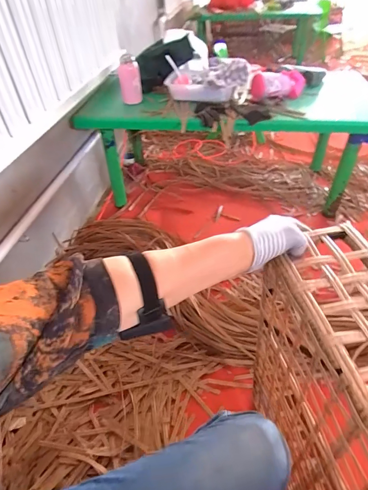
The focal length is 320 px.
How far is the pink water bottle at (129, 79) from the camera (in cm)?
137.5
